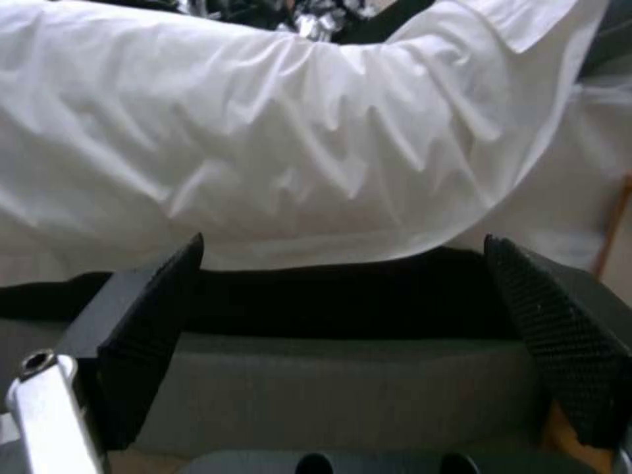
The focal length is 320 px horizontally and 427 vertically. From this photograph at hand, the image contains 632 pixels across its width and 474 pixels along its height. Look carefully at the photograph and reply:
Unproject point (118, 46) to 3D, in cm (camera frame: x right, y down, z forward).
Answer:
(-24.1, -16.8, 37.7)

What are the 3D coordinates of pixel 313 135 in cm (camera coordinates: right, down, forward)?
(-0.9, -8.7, 37.7)

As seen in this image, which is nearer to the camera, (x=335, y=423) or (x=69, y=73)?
(x=69, y=73)

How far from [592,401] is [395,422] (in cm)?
51.4

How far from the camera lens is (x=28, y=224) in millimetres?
405

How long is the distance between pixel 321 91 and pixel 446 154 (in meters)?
0.155

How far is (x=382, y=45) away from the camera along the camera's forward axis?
15.87 inches

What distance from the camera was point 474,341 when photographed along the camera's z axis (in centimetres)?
53.5

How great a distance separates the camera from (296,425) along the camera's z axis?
532 mm

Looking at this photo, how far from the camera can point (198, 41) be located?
385 millimetres

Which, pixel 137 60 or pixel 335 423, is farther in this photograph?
pixel 335 423

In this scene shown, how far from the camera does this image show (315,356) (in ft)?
1.613

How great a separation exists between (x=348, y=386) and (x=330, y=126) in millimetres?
306

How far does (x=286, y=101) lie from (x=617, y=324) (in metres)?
0.345

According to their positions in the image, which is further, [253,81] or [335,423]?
[335,423]

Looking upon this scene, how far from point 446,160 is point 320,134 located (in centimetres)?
14.7

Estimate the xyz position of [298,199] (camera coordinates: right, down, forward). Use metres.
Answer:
(-0.026, -0.032, 0.390)

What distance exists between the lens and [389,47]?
40.0 cm

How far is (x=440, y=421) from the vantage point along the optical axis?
1.858ft

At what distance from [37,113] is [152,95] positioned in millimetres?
136

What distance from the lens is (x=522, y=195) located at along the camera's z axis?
1.411ft
